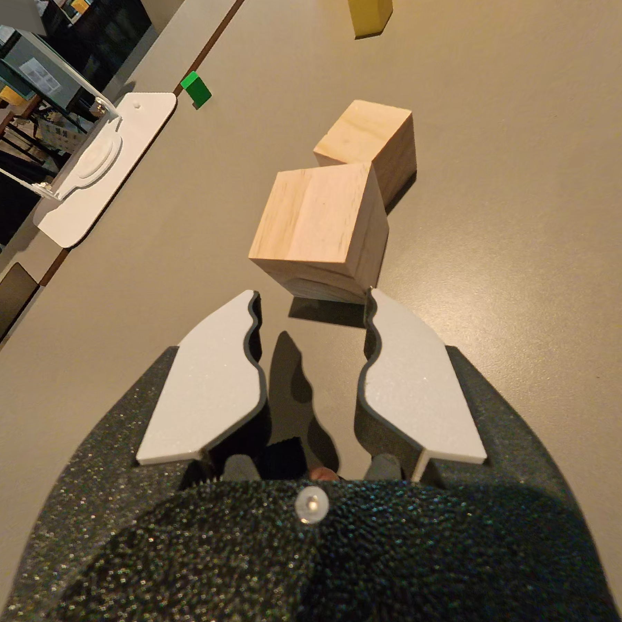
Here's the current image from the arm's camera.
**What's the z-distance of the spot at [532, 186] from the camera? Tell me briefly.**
The spot at [532, 186] sits 142 millimetres from the camera.

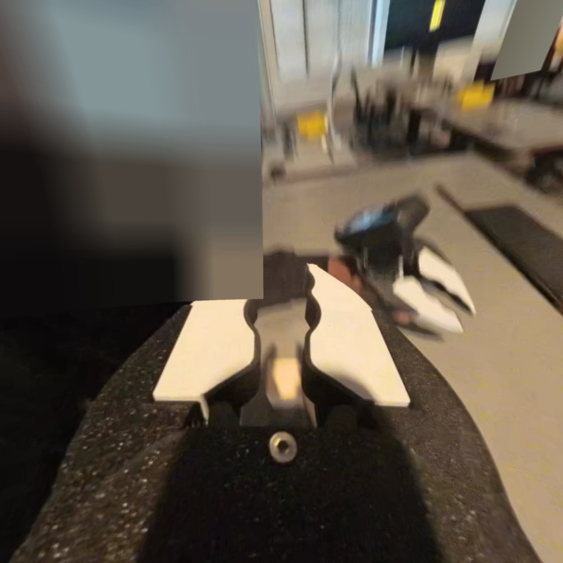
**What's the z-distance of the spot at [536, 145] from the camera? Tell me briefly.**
The spot at [536, 145] sits 1646 millimetres from the camera.

